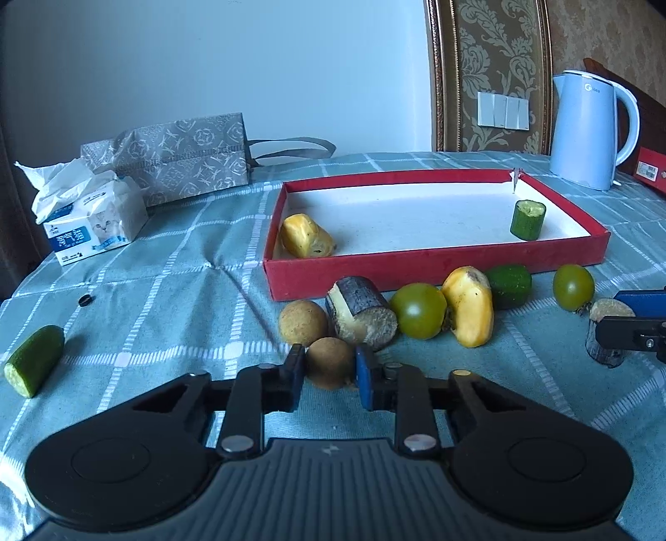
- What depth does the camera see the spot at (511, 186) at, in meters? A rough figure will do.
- 0.36 meters
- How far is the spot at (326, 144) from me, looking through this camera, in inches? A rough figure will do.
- 22 inches
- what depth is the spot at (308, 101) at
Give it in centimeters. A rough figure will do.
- 66 centimeters
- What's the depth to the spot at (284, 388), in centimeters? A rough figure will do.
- 10 centimeters
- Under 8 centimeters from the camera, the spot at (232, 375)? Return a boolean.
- false
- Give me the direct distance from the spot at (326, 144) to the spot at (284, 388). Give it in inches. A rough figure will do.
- 22 inches
